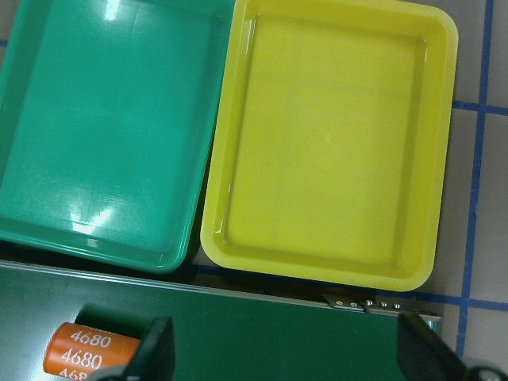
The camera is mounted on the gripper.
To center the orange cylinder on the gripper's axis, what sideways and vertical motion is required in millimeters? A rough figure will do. Left: 175 mm, down: 109 mm.
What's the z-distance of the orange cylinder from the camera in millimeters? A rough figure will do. 341 mm.
